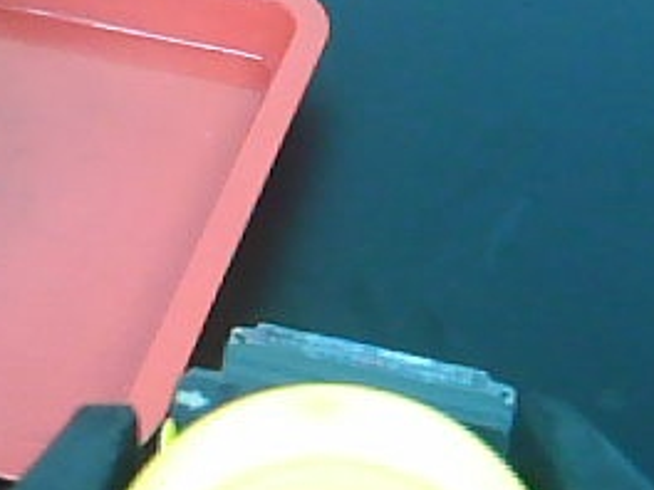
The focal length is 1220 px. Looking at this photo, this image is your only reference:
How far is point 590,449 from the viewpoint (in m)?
0.106

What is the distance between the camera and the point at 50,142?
0.507m

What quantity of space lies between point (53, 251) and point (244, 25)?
0.140 meters

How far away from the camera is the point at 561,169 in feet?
1.662

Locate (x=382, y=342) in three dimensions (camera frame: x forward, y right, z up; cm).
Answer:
(44.5, 2.0, -3.5)

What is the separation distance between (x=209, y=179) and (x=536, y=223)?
0.434ft

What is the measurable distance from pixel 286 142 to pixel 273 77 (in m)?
0.032

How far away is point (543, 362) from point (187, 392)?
32.8cm

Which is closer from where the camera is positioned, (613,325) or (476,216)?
(613,325)

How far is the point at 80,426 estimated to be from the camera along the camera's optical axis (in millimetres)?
108

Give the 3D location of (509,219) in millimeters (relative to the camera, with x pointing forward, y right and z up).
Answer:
(487, 72, 10)

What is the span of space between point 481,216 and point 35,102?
19.6cm

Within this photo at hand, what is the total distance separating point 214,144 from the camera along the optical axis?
509mm

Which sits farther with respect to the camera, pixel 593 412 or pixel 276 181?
pixel 276 181

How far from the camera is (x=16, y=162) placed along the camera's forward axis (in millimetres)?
498

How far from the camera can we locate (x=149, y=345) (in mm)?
438

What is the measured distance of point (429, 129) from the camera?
0.520m

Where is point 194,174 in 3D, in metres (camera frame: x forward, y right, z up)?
(0.496, -0.054, 0.029)

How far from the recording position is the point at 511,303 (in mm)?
458
